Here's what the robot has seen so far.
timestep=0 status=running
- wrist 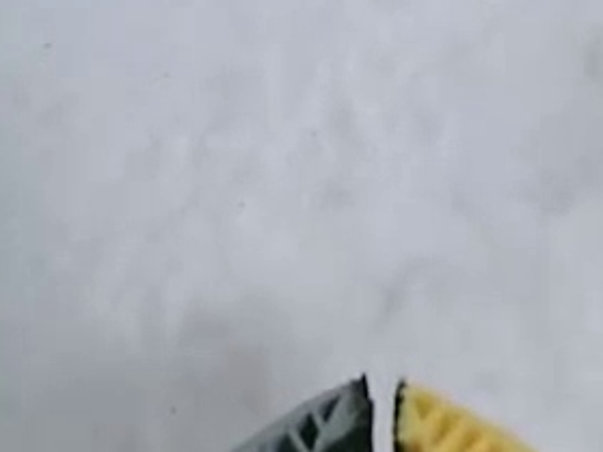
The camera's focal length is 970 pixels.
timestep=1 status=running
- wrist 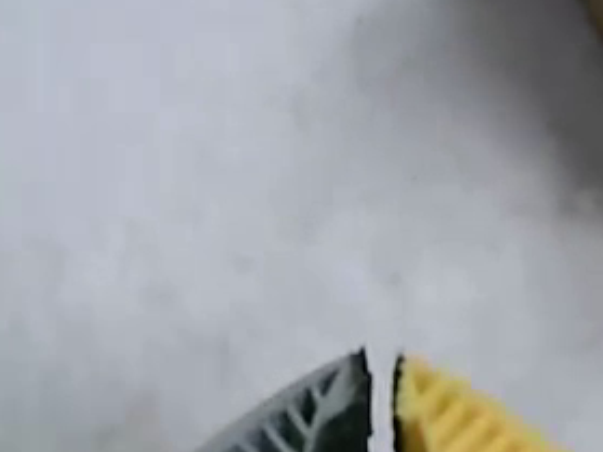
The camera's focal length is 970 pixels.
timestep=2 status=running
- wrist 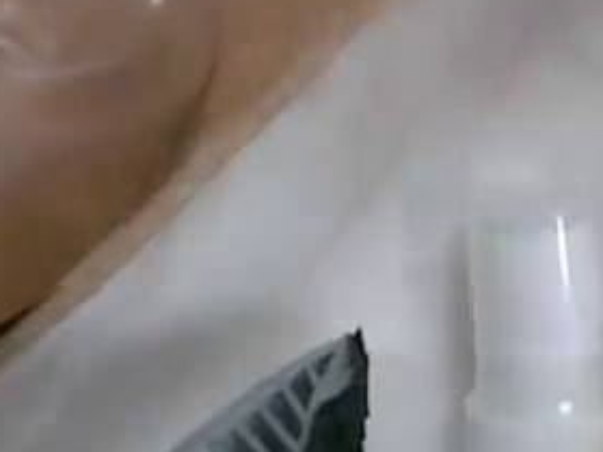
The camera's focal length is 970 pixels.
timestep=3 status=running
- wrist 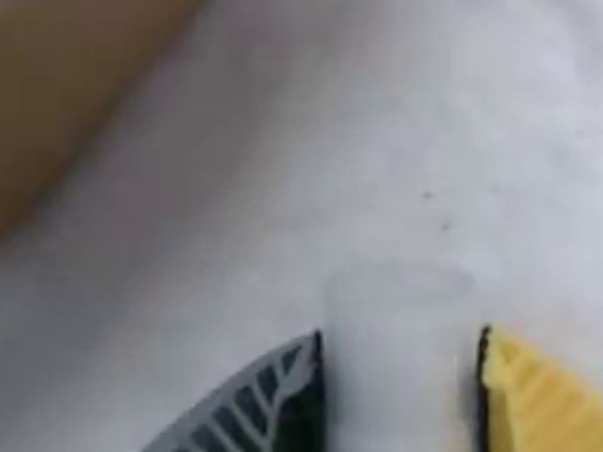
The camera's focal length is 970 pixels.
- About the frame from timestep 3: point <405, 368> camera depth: 5 inches
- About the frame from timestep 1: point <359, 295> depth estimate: 10 inches
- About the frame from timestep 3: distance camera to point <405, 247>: 6 inches
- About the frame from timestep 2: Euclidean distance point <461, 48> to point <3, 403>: 3 inches
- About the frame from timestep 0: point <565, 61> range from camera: 8 inches
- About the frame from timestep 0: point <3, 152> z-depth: 9 inches
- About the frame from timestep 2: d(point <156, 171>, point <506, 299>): 2 inches
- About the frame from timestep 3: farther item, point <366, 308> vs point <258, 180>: Point <258, 180>
